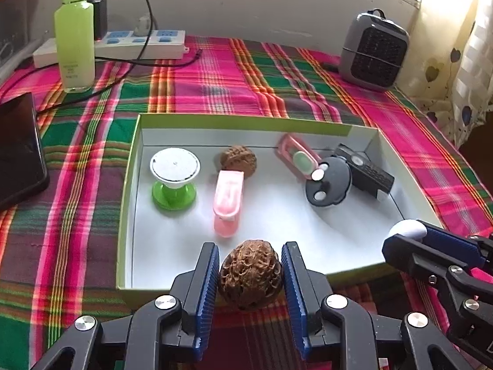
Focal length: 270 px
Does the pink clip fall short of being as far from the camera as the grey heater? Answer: Yes.
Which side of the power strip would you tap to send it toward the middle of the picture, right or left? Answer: Left.
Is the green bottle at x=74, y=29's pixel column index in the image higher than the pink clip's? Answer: No.
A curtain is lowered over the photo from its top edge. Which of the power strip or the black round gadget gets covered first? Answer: The power strip.
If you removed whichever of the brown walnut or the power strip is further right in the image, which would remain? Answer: The power strip.
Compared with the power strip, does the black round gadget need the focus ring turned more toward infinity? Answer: No.
